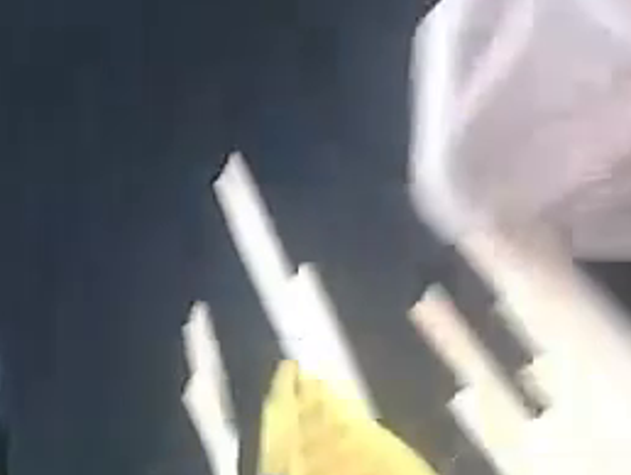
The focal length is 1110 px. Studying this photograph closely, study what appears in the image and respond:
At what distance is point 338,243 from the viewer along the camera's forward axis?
292 mm

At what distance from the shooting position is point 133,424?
0.28 m

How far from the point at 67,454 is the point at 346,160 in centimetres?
10.5

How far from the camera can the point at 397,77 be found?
0.981 ft

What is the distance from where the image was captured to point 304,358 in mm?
287

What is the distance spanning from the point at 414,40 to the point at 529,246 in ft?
0.20

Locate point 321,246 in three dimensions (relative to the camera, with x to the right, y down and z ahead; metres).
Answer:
(0.002, 0.002, 0.292)

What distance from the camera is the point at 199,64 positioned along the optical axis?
29.8 centimetres

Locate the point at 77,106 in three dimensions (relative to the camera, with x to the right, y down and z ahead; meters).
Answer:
(-0.064, -0.035, 0.295)

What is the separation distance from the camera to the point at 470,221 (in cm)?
29.4

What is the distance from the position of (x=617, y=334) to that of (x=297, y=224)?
0.08 metres

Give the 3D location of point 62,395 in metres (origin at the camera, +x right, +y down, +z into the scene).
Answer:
(-0.065, 0.041, 0.283)

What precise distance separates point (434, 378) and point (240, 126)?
81 mm

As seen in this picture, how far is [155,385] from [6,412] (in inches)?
1.56

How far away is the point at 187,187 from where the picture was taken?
11.54 inches

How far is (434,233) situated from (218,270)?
5.5cm

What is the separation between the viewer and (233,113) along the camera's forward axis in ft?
0.97

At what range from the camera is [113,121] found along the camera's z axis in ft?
0.97
